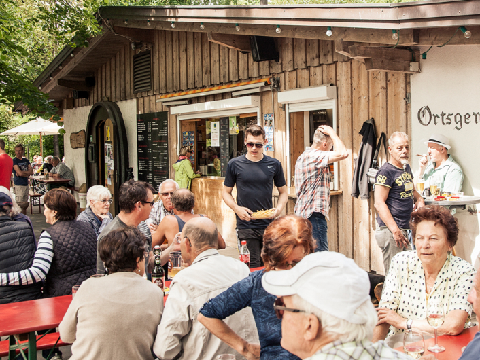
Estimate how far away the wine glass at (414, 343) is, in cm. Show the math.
Opposite edges: (414, 331), (414, 358)
True size: about 11.2 cm
Size in pixels = 358 - 331 = 27 px
Focal length: about 500 px
Depth = focal length * true size / size in pixels = 500 * 11.2 / 27 = 207.4 cm
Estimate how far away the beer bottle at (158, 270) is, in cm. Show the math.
Opposite edges: (159, 245), (157, 285)
True size: about 28.2 cm
Size in pixels = sqrt((159 - 157)^2 + (285 - 245)^2) = 40 px
Depth = focal length * true size / size in pixels = 500 * 28.2 / 40 = 352.5 cm
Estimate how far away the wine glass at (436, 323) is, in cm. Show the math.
Opposite edges: (435, 299), (436, 352)
True size: about 23.5 cm
Size in pixels = sqrt((436 - 435)^2 + (352 - 299)^2) = 53 px
Depth = focal length * true size / size in pixels = 500 * 23.5 / 53 = 221.7 cm
